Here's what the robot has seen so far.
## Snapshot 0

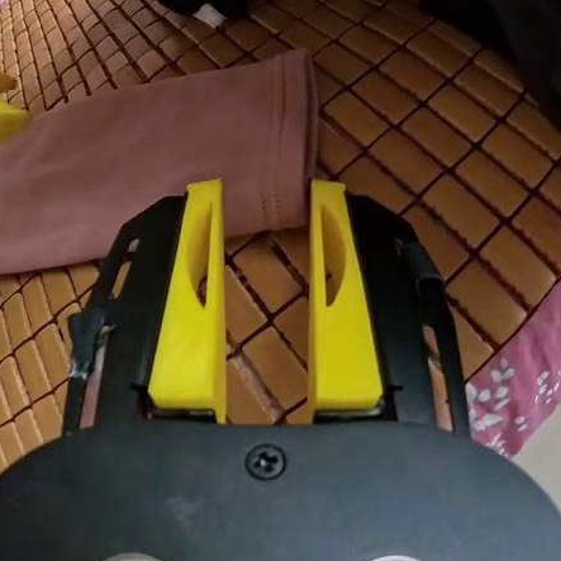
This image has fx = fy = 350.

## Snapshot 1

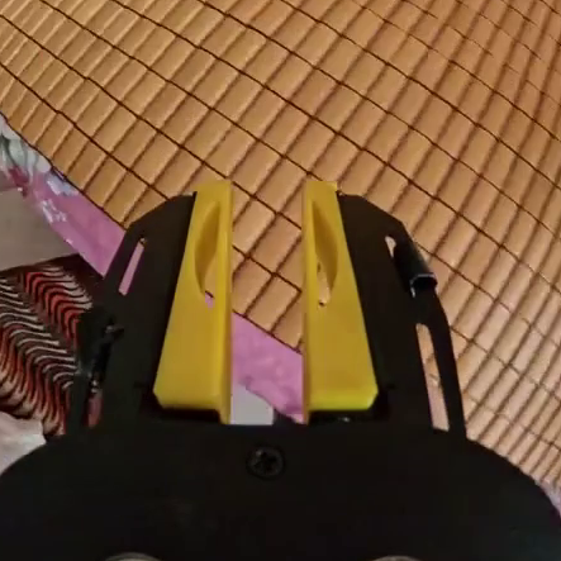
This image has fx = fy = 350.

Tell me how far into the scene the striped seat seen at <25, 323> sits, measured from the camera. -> roughly 410 mm
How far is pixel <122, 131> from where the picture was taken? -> roughly 303 mm
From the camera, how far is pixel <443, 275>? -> roughly 320 mm
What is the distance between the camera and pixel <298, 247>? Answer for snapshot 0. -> roughly 229 mm
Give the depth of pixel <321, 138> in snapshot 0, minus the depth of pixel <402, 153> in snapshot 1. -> -69 mm
